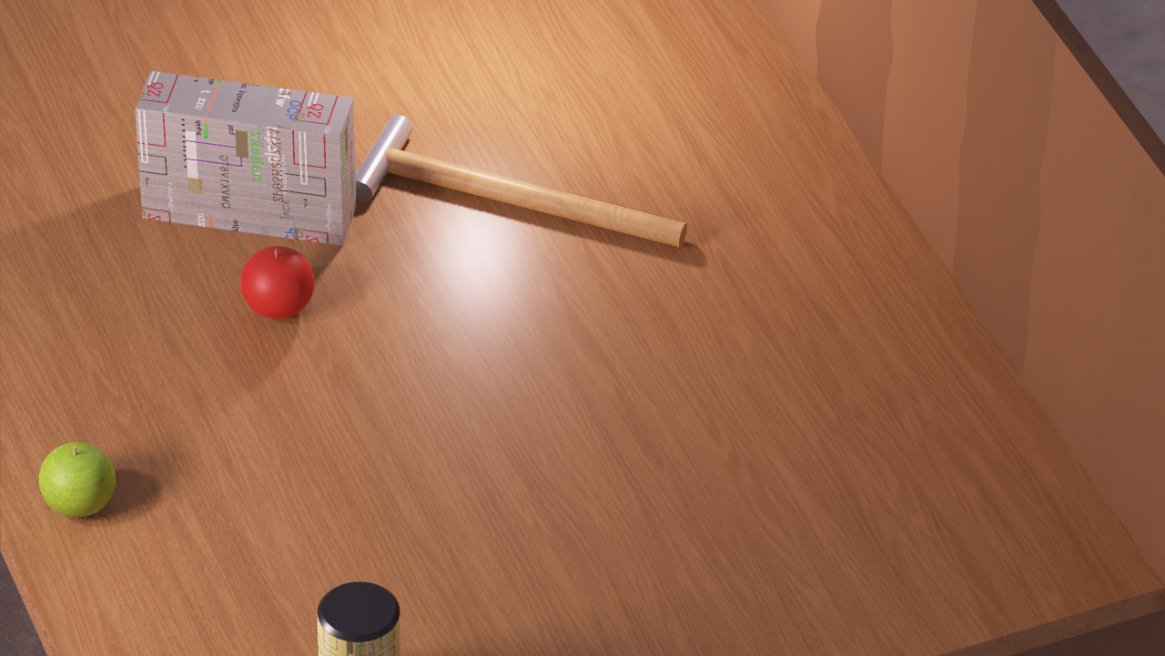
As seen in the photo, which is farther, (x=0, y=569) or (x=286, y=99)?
(x=0, y=569)

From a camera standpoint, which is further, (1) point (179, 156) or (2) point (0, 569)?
(2) point (0, 569)

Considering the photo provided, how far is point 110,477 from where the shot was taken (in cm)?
449.9

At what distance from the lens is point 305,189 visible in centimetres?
476.3

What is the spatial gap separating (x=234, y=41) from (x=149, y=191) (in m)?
0.293

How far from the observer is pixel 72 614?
443.1 centimetres

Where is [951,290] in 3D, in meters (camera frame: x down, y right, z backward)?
(-0.038, 0.367, -4.769)

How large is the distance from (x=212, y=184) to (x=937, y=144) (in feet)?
2.369

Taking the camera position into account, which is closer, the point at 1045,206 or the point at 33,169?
the point at 1045,206

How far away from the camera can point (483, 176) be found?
4.847m

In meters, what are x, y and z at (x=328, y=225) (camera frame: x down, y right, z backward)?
(-0.102, -0.254, -4.790)

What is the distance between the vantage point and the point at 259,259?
469.4 cm

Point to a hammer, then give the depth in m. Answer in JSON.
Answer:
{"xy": [502, 189], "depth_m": 4.839}

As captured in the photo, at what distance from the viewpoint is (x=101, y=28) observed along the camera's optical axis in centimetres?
505.1

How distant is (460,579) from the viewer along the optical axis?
4.470m

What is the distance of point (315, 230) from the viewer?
479.8 cm

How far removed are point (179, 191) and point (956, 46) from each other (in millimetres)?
794

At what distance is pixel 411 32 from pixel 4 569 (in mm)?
830
